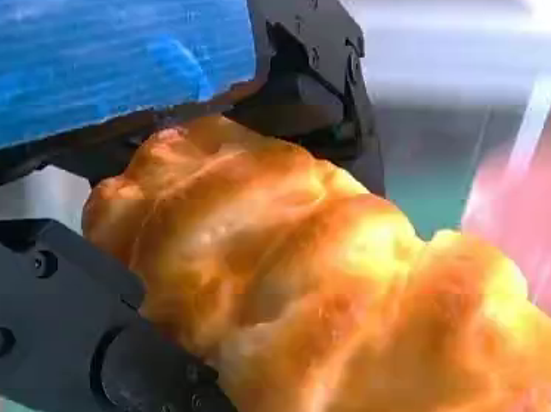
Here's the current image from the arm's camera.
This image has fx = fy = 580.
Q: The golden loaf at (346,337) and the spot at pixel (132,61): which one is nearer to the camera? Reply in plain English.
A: That's the spot at pixel (132,61).
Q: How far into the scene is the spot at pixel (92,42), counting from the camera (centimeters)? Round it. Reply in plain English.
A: Somewhere near 6 cm.
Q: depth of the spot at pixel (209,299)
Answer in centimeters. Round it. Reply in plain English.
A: I'd estimate 10 cm.
